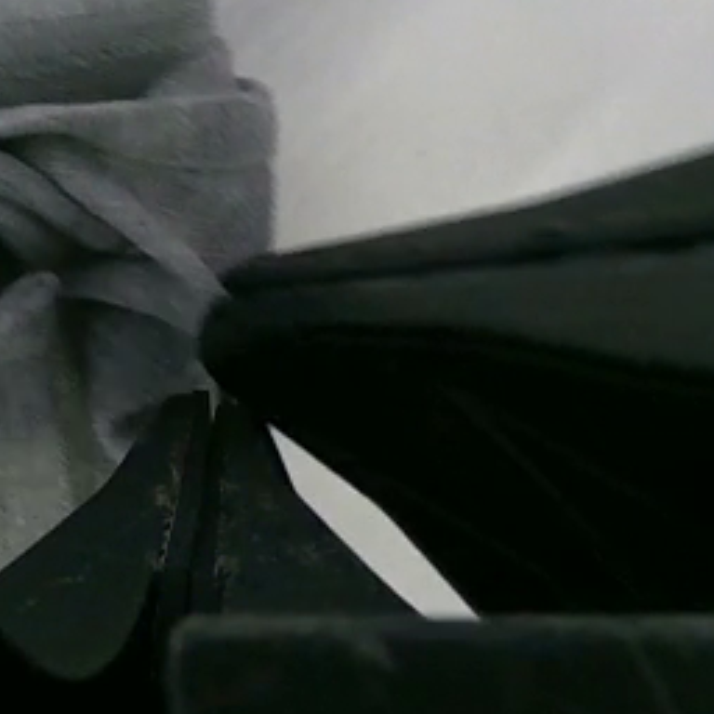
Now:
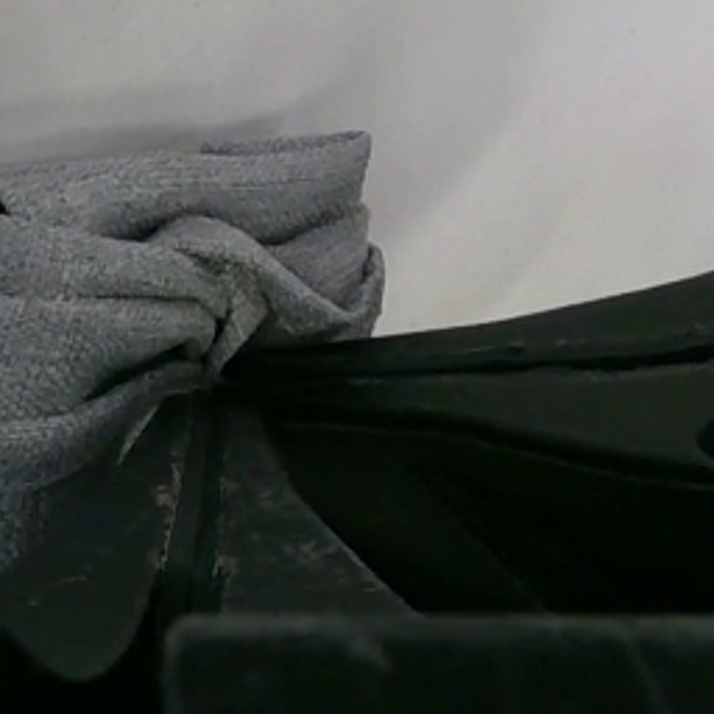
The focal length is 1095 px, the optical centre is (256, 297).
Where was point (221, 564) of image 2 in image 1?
on the gripper
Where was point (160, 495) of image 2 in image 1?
on the gripper
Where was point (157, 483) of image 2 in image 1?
on the gripper
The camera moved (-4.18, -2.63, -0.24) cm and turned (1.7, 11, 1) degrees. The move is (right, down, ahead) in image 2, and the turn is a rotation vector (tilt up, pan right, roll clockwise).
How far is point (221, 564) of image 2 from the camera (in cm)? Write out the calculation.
Same point in image 1: it moves with the camera, so can't triangulate
Estimated depth ≈ 8.7 cm
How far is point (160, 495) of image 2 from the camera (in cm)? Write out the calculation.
Same point in image 1: it moves with the camera, so can't triangulate
Estimated depth ≈ 10.4 cm
